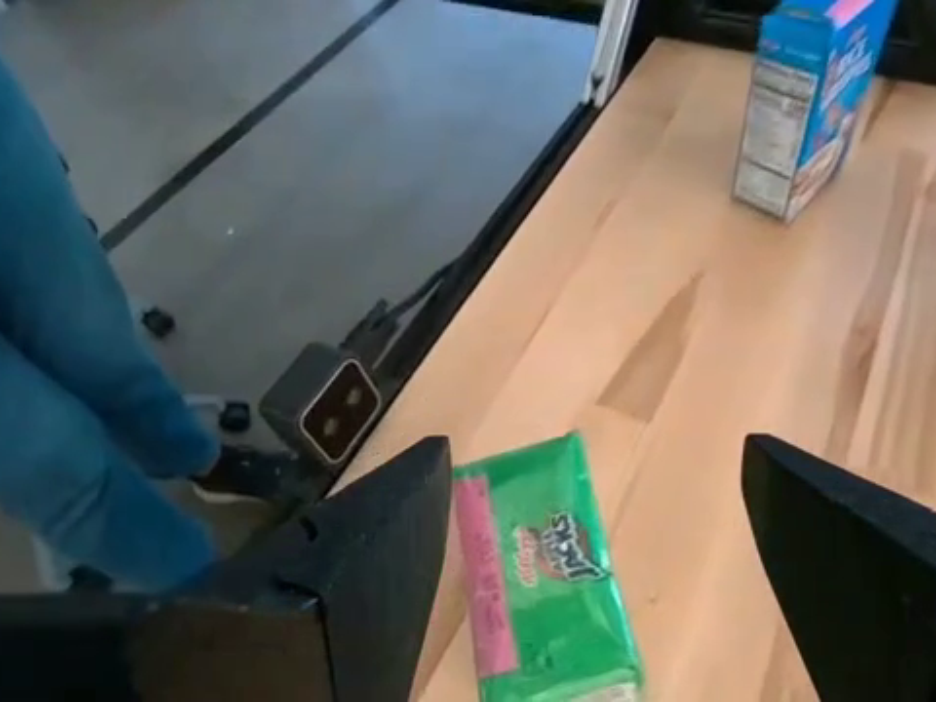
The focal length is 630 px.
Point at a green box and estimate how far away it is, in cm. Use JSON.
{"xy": [543, 566], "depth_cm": 17.1}
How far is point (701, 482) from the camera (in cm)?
31.0
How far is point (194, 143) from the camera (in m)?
1.971
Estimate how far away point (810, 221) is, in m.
0.404
